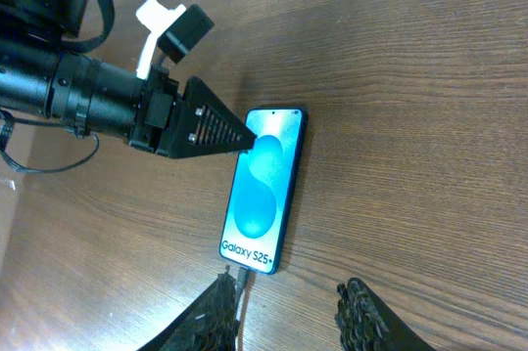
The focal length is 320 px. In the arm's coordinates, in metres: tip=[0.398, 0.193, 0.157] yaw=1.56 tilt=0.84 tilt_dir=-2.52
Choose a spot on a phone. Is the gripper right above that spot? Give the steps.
Phone: at (263, 185)
Spot straight below the gripper: (418, 265)
Gap right in the picture ≈ -0.137 m
Gap up in the picture ≈ 0.071 m
Picture right, in the arm's axes = (cos(yaw), sin(yaw)) = (cos(1.56), sin(1.56)) = (0.011, 1.000)
Picture up, in the arm's axes = (-sin(yaw), cos(yaw)) = (-1.000, 0.011)
Move = gap right × picture right + gap up × picture up = -0.137 × (0.011, 1.000) + 0.071 × (-1.000, 0.011) = (-0.073, -0.136) m
Target = tip + move = (0.398, 0.193) + (-0.073, -0.136) = (0.325, 0.057) m
Length of the move = √((-0.073)² + (-0.136)²) = 0.154 m
Lined up (within 0.02 m)? 0.154 ≥ 0.02, so no
